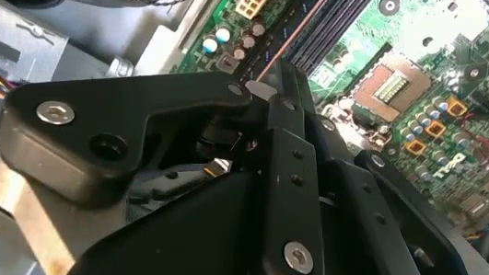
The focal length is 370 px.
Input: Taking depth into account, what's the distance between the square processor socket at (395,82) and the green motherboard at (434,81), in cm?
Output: My estimate is 2.4 cm.
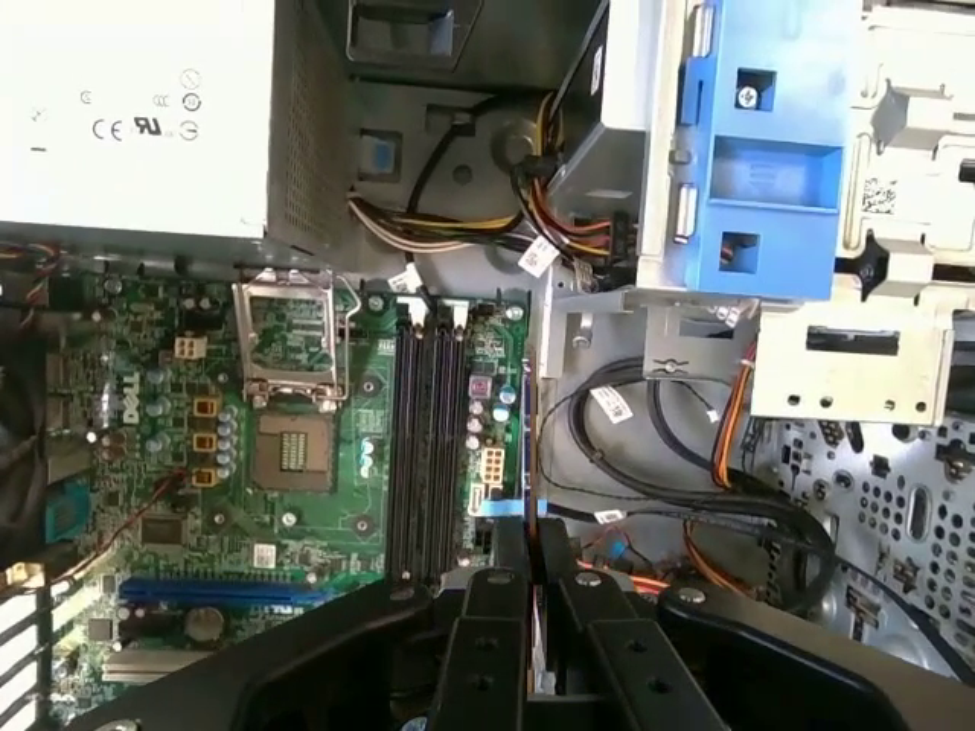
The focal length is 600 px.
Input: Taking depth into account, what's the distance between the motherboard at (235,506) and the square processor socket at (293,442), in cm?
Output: My estimate is 4.7 cm.
